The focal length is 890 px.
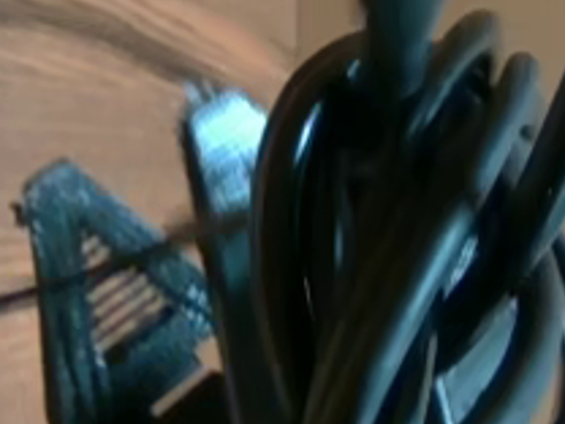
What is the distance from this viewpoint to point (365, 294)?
0.09 m

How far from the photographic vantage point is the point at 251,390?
166mm

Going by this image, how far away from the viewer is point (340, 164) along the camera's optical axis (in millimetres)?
106

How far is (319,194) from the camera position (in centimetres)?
10.5

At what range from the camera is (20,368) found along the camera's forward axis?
0.54 meters

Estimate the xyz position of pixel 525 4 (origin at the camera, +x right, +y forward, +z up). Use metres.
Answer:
(0.218, 0.764, 0.186)

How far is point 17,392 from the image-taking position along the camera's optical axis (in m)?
0.54

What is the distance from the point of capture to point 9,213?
524mm

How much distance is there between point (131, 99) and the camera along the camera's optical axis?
62.4cm

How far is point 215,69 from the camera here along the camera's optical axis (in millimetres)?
726
